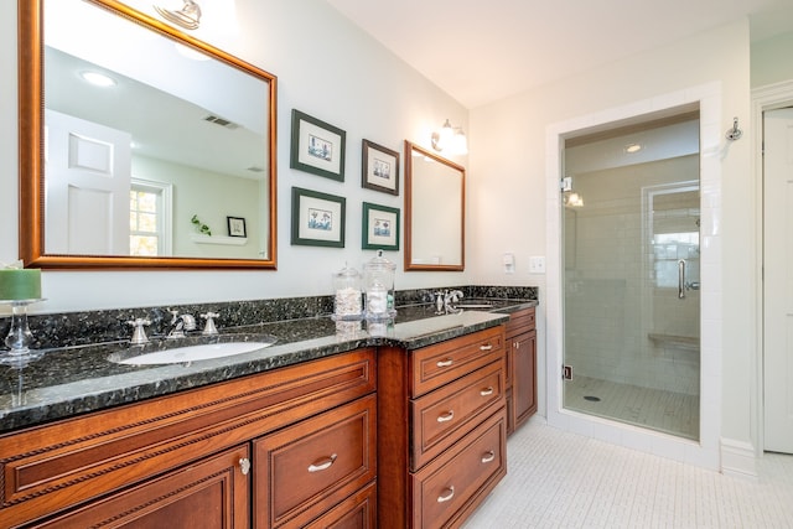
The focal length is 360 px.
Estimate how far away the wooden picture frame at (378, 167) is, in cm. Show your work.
Opposite edges: (362, 139), (397, 196)
Actual span ~ 40.4 cm
Apparent span = sqrt((397 - 362)**2 + (196 - 139)**2) = 67 px
Depth = focal length * actual span / apparent span = 360 * 40.4 / 67 = 217.1 cm
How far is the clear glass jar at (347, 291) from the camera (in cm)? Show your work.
Opposite edges: (345, 262), (345, 320)
Actual span ~ 27.3 cm
Apparent span = 320 - 262 = 58 px
Depth = focal length * actual span / apparent span = 360 * 27.3 / 58 = 169.4 cm
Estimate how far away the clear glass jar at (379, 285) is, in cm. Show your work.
Opposite edges: (378, 250), (379, 321)
Actual span ~ 38.8 cm
Apparent span = sqrt((379 - 378)**2 + (321 - 250)**2) = 71 px
Depth = focal length * actual span / apparent span = 360 * 38.8 / 71 = 196.7 cm
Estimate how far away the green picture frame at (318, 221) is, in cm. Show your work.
Opposite edges: (317, 191), (317, 246)
Actual span ~ 27.7 cm
Apparent span = 246 - 191 = 55 px
Depth = focal length * actual span / apparent span = 360 * 27.7 / 55 = 181.3 cm
